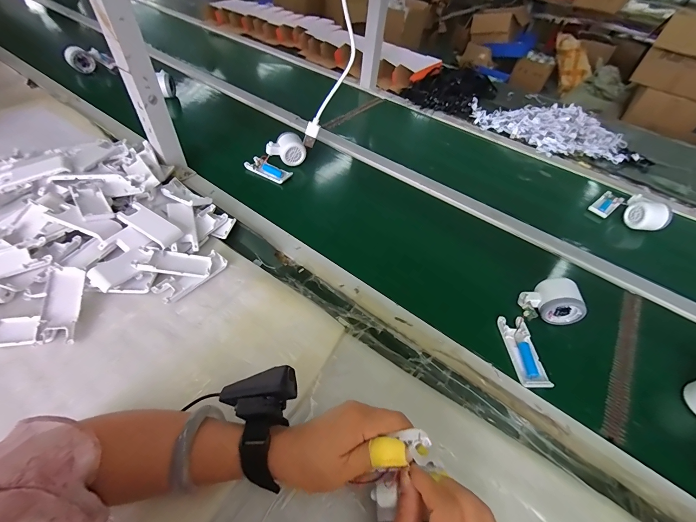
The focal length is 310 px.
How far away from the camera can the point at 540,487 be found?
343 millimetres

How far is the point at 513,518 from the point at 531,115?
3.050ft

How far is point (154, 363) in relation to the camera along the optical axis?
397mm

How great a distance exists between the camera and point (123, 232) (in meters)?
0.477

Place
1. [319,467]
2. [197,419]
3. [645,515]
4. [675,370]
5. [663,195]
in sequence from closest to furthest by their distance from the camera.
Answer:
1. [319,467]
2. [197,419]
3. [645,515]
4. [675,370]
5. [663,195]

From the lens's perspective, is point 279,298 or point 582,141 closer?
point 279,298

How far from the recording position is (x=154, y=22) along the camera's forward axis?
5.275 ft

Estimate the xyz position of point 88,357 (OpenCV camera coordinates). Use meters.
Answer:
(-0.332, 0.123, 0.402)

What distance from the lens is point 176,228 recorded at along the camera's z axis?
19.03 inches

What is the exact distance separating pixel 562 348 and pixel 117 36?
0.826 meters

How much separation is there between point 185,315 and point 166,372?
78mm

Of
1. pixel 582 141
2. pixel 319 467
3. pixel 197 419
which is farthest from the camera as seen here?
pixel 582 141

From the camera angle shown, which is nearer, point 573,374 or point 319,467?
point 319,467

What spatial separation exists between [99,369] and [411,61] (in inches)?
49.03

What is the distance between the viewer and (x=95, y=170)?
1.835 feet

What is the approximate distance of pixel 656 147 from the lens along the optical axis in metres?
0.960

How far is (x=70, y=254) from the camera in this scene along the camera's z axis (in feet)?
1.490

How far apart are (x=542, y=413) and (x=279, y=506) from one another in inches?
13.07

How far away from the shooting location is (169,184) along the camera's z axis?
22.67 inches

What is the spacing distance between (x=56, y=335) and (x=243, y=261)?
247 mm

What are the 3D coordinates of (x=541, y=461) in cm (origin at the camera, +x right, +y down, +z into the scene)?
(21.9, 22.6, 35.5)

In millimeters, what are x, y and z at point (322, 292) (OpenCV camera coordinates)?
(-40, 49, 491)

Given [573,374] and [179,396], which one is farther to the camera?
[573,374]
